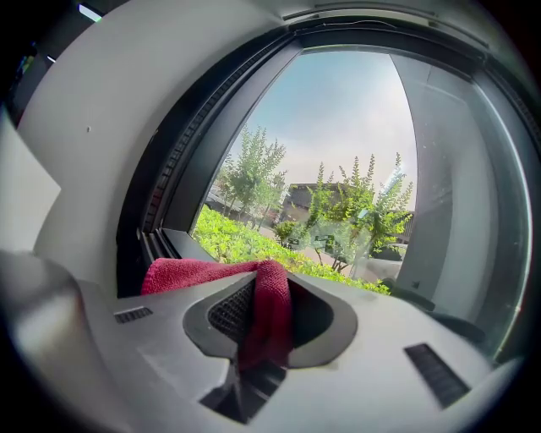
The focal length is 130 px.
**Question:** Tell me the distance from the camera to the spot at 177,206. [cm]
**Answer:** Around 19.2cm

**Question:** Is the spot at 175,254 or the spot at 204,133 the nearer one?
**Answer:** The spot at 175,254

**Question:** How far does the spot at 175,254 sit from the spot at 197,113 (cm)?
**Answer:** Around 22.2cm

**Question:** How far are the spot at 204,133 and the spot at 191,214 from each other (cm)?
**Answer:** Around 15.1cm

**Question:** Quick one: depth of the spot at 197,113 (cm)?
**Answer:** Around 16.1cm

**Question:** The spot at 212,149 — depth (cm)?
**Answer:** Around 21.3cm

